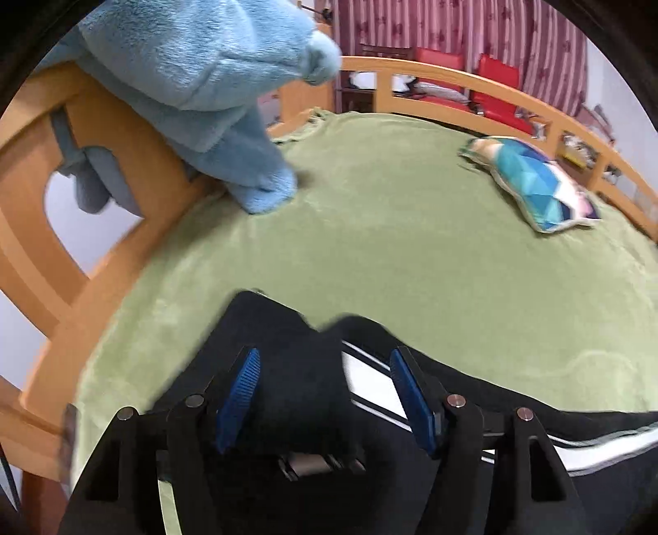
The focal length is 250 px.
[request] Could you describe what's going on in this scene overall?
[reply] A black two-fingered gripper is positioned over dark striped fabric on a bed with a light green cover. A fuzzy blue stuffed toy sits by the wooden frame on the left, and a small colourful patterned cushion lies on the right. Beyond the bed there are red chairs and a patterned curtain.
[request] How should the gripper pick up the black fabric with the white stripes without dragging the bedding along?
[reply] Pinch a raised fold and lift gently.
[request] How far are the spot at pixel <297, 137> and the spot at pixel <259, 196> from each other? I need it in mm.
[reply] 356 mm
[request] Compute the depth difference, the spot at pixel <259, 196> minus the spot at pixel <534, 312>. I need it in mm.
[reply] 141 mm
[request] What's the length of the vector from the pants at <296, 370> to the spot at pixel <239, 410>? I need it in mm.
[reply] 124 mm
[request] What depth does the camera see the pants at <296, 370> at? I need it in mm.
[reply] 206 mm
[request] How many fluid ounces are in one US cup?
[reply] 8 fluid ounces
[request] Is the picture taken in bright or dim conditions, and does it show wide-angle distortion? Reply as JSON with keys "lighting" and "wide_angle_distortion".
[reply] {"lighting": "bright", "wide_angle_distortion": true}
